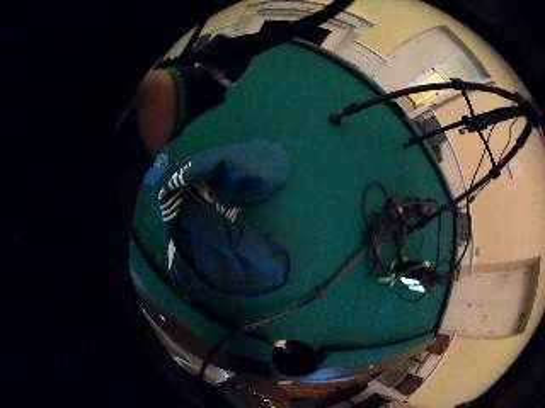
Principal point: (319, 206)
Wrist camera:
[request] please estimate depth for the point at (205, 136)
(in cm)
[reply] That's 21.9 cm.
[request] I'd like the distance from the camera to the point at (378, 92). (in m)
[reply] Roughly 0.603 m from the viewpoint.
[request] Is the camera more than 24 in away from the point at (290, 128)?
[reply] no
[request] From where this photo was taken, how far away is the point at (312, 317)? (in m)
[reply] Maybe 0.240 m.
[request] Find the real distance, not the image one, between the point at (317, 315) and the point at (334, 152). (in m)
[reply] Around 0.408 m, point to point.
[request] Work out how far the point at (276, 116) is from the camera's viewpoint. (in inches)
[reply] Estimated at 12.1 in.
